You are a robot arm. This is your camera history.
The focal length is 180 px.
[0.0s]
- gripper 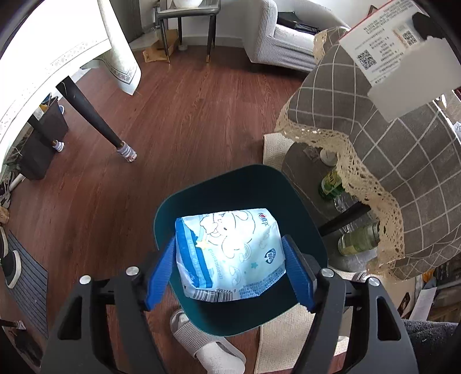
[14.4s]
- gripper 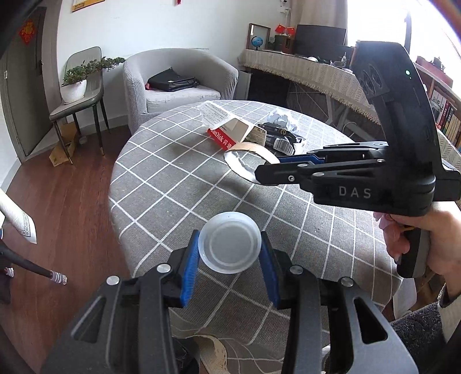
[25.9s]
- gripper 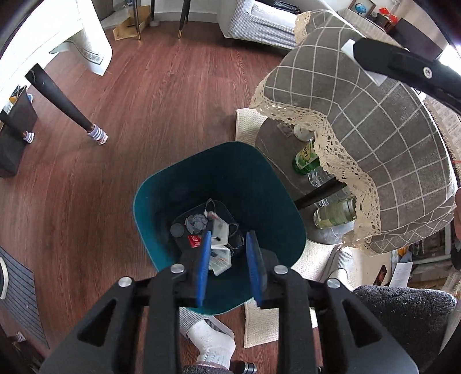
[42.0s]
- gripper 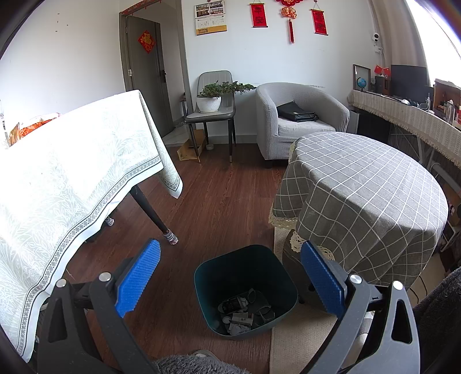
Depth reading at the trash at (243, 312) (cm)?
52.6 centimetres.
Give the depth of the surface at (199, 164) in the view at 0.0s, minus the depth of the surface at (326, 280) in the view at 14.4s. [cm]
54.5 centimetres.
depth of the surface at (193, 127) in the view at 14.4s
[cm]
27.3 centimetres.
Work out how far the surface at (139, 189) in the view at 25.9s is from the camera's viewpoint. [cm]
22.3 centimetres.
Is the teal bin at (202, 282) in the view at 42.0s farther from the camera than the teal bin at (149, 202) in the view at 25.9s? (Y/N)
Y.
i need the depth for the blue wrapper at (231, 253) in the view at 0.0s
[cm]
10.7 centimetres.
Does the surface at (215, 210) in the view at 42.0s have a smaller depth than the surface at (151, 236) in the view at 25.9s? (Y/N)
N.
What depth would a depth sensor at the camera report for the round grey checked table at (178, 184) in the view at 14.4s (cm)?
17.8 centimetres.
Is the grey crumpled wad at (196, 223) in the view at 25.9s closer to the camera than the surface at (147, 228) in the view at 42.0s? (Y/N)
Y.
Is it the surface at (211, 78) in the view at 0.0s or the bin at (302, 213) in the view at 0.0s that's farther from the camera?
The surface at (211, 78) in the view at 0.0s.
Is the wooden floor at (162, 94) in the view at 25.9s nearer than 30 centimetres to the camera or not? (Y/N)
N.
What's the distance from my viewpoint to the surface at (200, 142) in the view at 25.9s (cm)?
59.4 centimetres.
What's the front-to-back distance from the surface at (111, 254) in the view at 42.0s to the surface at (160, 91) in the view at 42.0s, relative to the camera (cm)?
150.4 centimetres.
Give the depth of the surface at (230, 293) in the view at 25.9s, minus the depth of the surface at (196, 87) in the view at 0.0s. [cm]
-57.7 centimetres.
